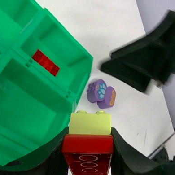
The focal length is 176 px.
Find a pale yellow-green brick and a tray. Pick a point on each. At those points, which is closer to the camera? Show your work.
Pale yellow-green brick: at (89, 123), depth ≈ 13.2 cm
Tray: at (4, 94), depth ≈ 32.9 cm
Comparison: 13.2 < 32.9
Answer: pale yellow-green brick
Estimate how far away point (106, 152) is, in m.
0.109
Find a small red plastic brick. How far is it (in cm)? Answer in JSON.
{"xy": [87, 155], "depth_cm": 11.7}
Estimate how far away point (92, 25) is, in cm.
54.2
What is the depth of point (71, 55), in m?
0.406
